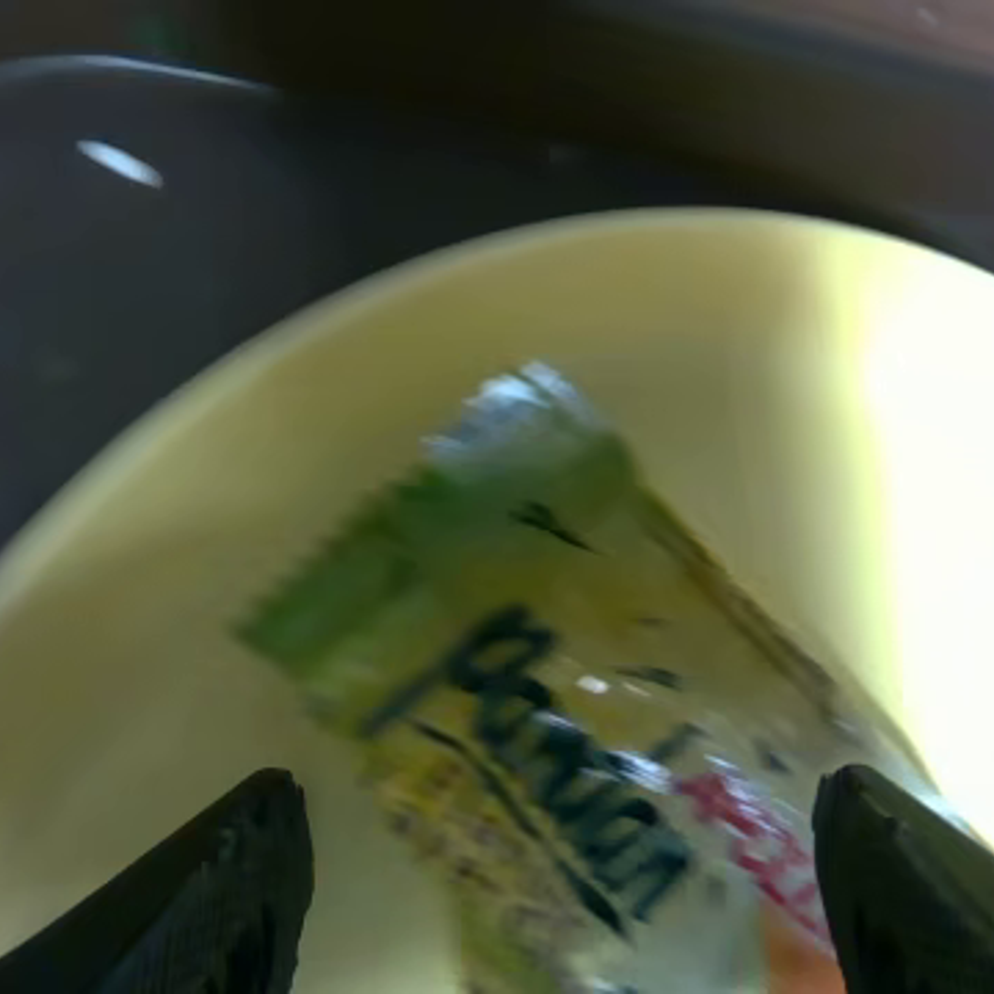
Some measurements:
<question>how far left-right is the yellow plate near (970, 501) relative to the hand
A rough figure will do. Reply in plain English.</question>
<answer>The off-center distance of the yellow plate from the gripper centerline is 55 mm right.</answer>
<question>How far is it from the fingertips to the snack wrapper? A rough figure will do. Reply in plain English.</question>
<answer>The Euclidean distance from the gripper fingertips to the snack wrapper is 12 mm.</answer>
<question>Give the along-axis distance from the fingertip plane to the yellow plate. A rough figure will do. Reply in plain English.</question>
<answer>The gripper's remaining advance to be level with the yellow plate is 35 mm.</answer>
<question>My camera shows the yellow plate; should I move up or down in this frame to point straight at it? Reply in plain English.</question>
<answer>In my own camera frame, to point at the yellow plate I have to go up.</answer>
